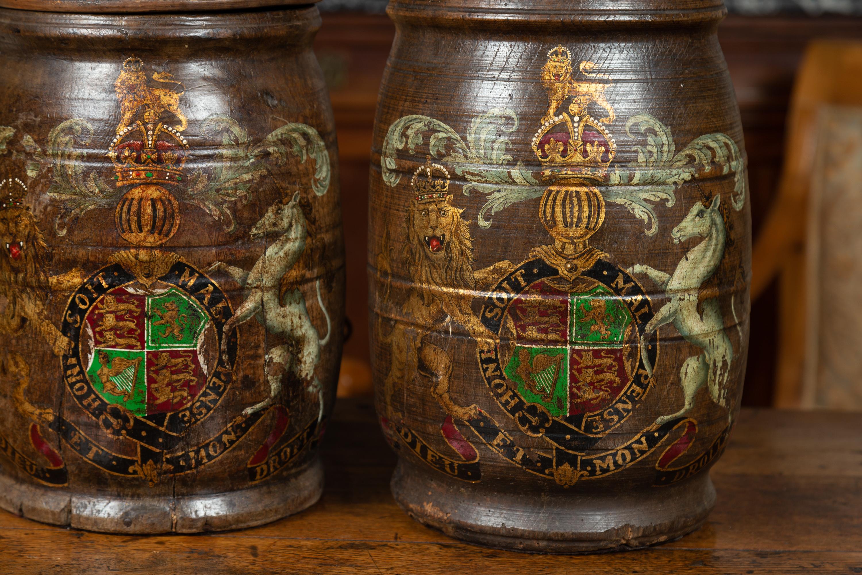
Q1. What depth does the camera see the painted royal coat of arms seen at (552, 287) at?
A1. Approximately 43.0 in

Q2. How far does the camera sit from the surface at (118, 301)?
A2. Approximately 44.1 in

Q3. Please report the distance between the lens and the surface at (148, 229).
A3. Approximately 43.8 in

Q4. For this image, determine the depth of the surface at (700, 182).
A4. Approximately 43.4 in

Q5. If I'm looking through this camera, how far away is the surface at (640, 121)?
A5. Approximately 42.8 in

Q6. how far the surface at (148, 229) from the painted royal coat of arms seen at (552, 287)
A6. Approximately 10.1 in

